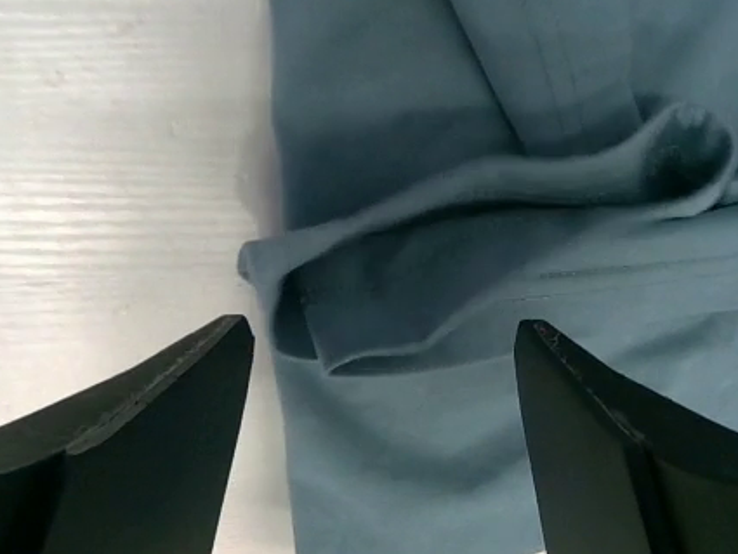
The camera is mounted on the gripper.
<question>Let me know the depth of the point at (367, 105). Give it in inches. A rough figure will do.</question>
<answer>7 in</answer>
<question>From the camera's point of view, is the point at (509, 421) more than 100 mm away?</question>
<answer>Yes</answer>
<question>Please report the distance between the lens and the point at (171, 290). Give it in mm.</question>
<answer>209 mm</answer>
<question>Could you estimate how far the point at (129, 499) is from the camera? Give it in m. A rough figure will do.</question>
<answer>0.09 m</answer>
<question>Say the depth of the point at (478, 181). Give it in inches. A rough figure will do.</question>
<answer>7 in</answer>
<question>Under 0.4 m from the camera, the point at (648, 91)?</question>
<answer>Yes</answer>
